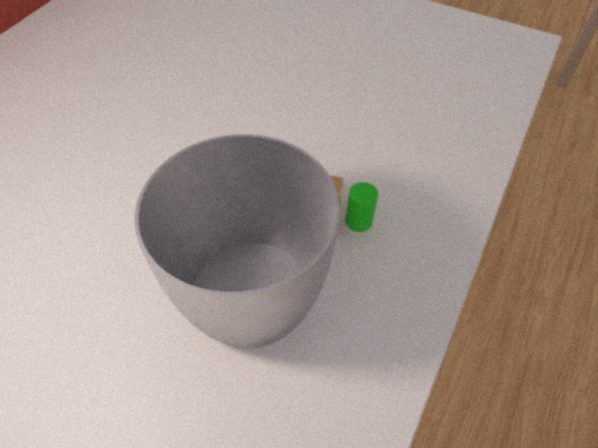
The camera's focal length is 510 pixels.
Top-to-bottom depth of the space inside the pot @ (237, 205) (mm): 171
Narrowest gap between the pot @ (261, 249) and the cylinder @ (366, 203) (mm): 71
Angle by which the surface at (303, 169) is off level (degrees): 89
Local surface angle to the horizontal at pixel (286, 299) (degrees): 88
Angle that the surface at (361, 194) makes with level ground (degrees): 0
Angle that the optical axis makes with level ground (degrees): 54
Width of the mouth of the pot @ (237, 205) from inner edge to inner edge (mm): 190
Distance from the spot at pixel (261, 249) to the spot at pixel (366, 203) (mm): 149
